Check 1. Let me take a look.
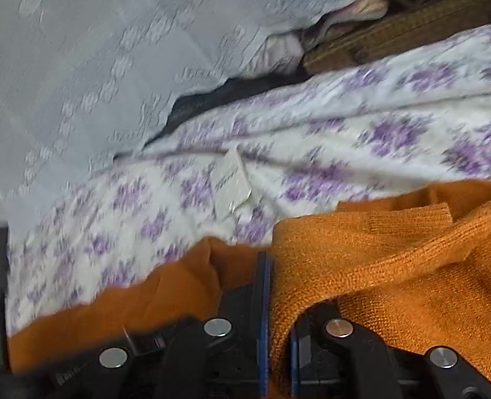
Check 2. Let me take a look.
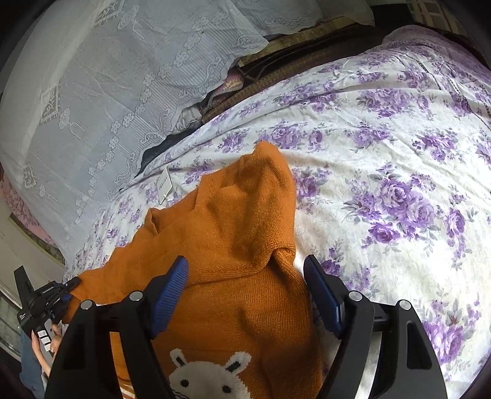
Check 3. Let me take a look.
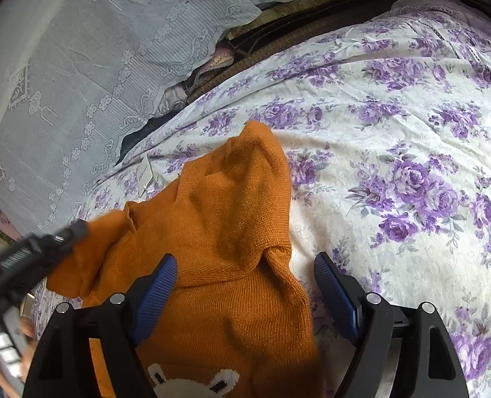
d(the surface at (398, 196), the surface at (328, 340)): 8.8 cm.
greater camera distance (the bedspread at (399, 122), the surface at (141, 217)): The surface at (141, 217).
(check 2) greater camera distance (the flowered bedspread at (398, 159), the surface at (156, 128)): The surface at (156, 128).
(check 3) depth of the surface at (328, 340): 8.0 cm.
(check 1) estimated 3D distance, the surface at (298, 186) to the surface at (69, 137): 64.4 cm.
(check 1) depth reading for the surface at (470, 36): 25.0 cm.
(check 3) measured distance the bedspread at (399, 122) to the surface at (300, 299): 14.7 cm.
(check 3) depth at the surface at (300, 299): 9.4 cm.
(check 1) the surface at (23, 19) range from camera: 54.2 cm.
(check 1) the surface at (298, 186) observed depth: 29.1 cm.
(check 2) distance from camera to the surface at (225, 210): 19.7 cm.
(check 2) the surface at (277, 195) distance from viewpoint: 15.5 cm.
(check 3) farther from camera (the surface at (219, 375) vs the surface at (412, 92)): The surface at (412, 92).
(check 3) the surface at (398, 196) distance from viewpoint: 10.0 cm.
